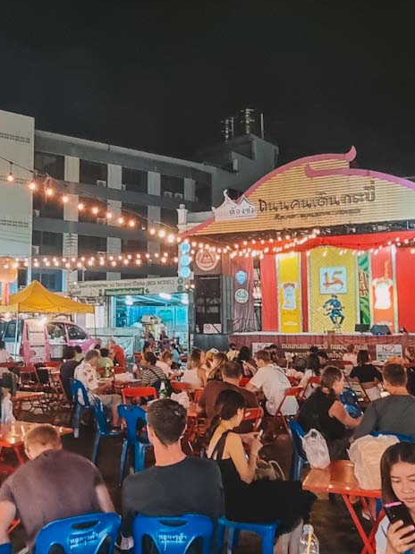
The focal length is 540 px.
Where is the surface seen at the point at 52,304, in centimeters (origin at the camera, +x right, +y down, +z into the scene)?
(-395, 71, 1332)

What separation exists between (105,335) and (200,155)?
2188 centimetres

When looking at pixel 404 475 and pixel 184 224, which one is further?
pixel 184 224

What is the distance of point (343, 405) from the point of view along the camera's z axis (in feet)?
20.5

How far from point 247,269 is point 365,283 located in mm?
4469

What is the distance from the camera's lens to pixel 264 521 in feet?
12.5

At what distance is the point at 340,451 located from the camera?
6103 mm

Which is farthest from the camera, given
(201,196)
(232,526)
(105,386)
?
(201,196)

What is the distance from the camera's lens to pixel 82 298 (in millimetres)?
29018

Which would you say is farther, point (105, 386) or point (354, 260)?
point (354, 260)

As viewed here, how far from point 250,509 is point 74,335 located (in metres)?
17.8

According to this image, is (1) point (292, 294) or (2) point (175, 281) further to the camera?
(2) point (175, 281)

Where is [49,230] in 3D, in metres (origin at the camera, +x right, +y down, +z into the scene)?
(-9.83, -2.83, 32.92)

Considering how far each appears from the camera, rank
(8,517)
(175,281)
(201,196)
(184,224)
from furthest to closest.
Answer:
(201,196) > (175,281) > (184,224) > (8,517)

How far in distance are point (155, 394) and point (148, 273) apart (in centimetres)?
2914

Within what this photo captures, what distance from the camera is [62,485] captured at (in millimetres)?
3102

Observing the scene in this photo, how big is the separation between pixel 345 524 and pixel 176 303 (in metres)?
24.5

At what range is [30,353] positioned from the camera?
17059 millimetres

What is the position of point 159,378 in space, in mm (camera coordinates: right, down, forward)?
(-891, 1867, 9684)

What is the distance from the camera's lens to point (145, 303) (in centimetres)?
2983

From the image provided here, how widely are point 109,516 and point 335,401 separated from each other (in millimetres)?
3735

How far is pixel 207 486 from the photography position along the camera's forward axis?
3173mm

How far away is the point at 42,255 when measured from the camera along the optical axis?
105ft
